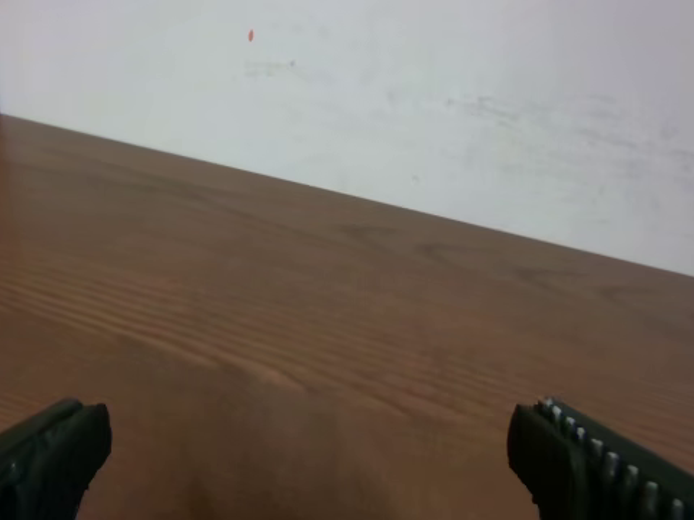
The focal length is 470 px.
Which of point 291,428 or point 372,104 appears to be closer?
point 291,428

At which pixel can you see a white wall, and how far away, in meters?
[427, 100], 0.556 meters

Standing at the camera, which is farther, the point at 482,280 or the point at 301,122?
the point at 301,122

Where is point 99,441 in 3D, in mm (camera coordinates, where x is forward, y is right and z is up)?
(90, -50, -37)

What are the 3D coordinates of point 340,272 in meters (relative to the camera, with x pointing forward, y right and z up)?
(0.462, -0.007, -0.012)

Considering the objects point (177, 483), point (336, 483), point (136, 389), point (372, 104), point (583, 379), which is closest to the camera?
point (177, 483)

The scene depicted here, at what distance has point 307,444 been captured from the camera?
287 mm

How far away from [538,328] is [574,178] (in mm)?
226

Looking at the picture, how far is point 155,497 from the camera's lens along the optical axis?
0.24 meters

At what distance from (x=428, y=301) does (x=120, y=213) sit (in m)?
0.32

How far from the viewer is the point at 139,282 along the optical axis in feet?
1.25

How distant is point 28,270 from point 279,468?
0.866 feet

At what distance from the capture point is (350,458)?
0.936 feet

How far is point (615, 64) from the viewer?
520mm

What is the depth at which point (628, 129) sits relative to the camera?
1.799ft

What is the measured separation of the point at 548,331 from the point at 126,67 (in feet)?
1.89

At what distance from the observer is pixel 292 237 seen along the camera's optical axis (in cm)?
49.8

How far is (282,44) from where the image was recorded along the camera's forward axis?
543 millimetres
